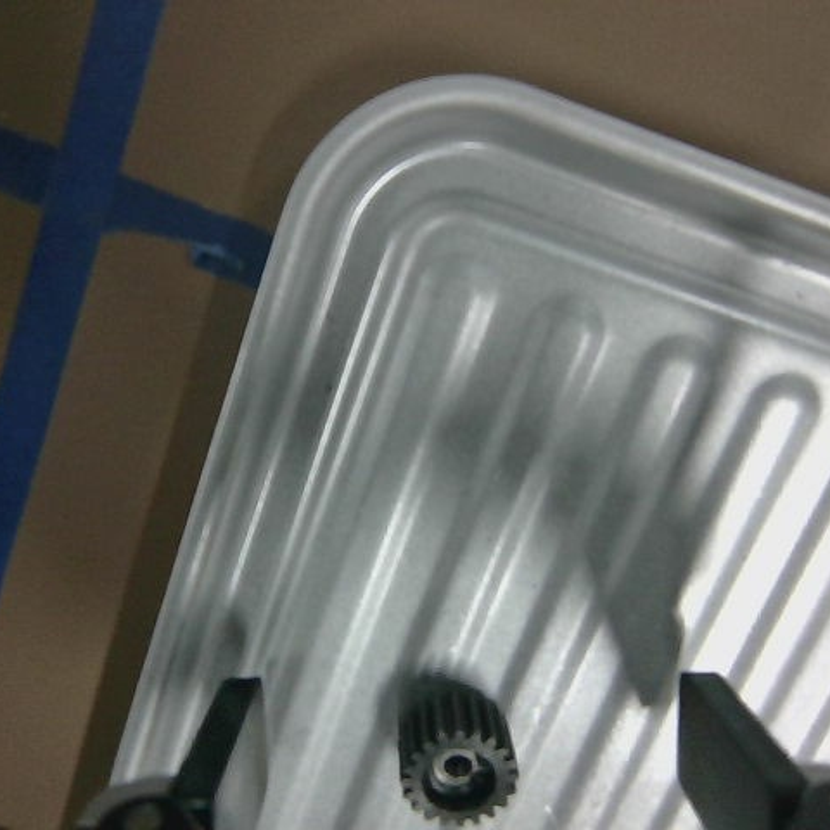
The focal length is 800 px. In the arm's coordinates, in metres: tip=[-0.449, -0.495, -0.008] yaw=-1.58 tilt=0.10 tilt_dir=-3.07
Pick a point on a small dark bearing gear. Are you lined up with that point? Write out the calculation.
Small dark bearing gear: pixel (460, 770)
Spot straight below the gripper: (469, 710)
Offset right in the image ~ -0.002 m
Offset up in the image ~ -0.004 m
Image right, in the arm's axes = (cos(yaw), sin(yaw)) = (cos(-1.58), sin(-1.58)) = (-0.009, -1.000)
Image up, in the arm's axes = (-sin(yaw), cos(yaw)) = (1.000, -0.009)
Move = offset right * image right + offset up * image up = -0.002 * (-0.009, -1.000) + (-0.004) * (1.000, -0.009) = (-0.004, 0.002) m
New position = tip + move = (-0.449, -0.495) + (-0.004, 0.002) = (-0.453, -0.493) m
Distance to move = sqrt((-0.004)**2 + 0.002**2) = 0.004 m
Lined up (within 0.02 m)? 0.004 < 0.02, so yes
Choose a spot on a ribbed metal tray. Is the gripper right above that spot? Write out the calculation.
Ribbed metal tray: pixel (590, 415)
Spot straight below the gripper: (469, 710)
Offset right in the image ~ 0.021 m
Offset up in the image ~ 0.061 m
Image right, in the arm's axes = (cos(yaw), sin(yaw)) = (cos(-1.58), sin(-1.58)) = (-0.009, -1.000)
Image up, in the arm's axes = (-sin(yaw), cos(yaw)) = (1.000, -0.009)
Move = offset right * image right + offset up * image up = 0.021 * (-0.009, -1.000) + 0.061 * (1.000, -0.009) = (0.061, -0.022) m
New position = tip + move = (-0.449, -0.495) + (0.061, -0.022) = (-0.388, -0.517) m
Distance to move = sqrt(0.061**2 + (-0.022)**2) = 0.065 m
Lined up (within 0.02 m)? 0.065 >= 0.02, so no
